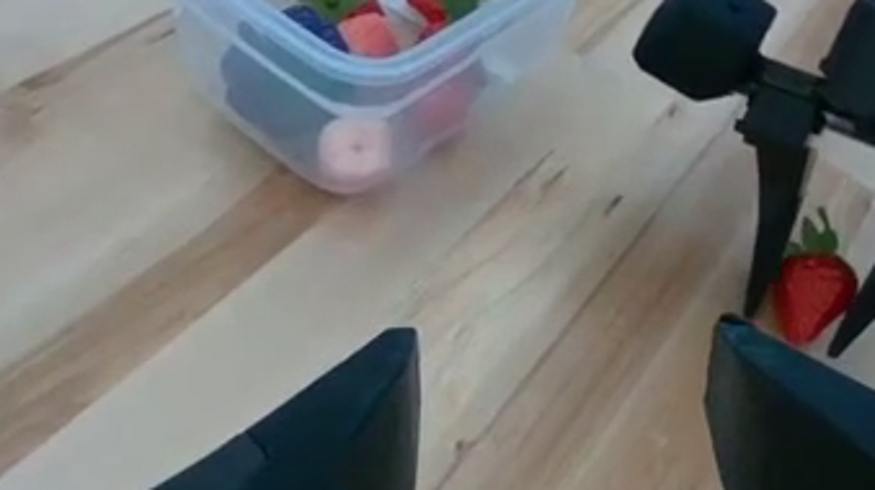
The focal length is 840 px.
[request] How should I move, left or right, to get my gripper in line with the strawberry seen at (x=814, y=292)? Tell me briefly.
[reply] Right, no doubt.
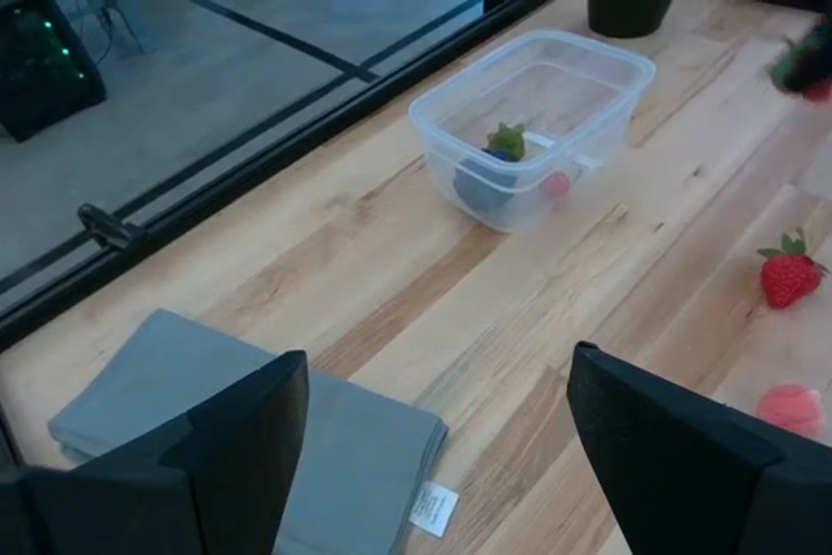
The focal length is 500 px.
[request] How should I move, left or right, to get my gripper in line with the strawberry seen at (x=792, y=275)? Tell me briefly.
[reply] Right, no doubt.
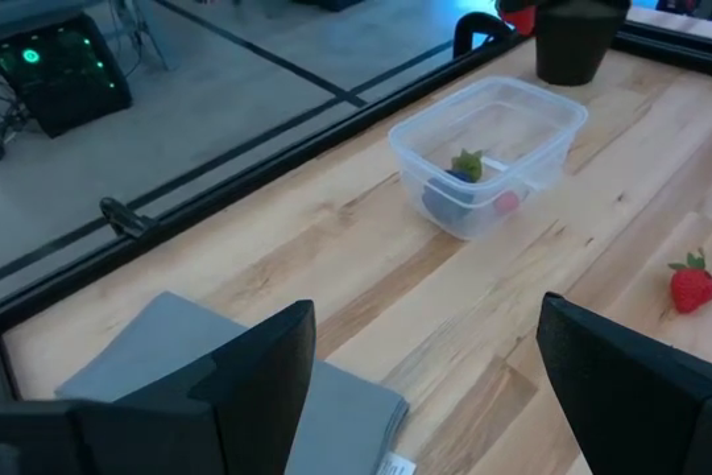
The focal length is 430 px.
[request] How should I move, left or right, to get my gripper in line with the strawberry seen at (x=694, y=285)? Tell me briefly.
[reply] Right, no doubt.
